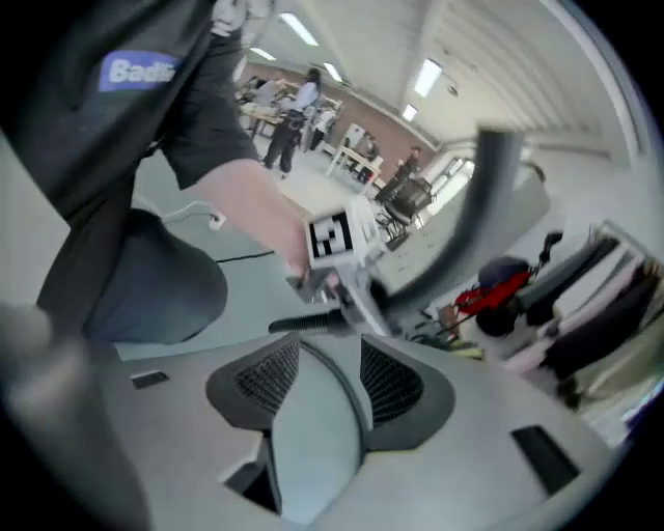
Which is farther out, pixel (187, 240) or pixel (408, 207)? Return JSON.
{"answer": "pixel (408, 207)"}
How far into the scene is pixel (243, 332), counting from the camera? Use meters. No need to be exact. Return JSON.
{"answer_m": 0.5}
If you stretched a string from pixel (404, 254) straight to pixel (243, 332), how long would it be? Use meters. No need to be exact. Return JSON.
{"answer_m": 2.0}
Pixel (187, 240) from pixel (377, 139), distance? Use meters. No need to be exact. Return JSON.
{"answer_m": 6.1}
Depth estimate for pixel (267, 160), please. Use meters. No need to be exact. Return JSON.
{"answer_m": 2.1}
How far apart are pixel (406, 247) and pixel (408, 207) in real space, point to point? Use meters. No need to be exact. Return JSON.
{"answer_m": 0.9}
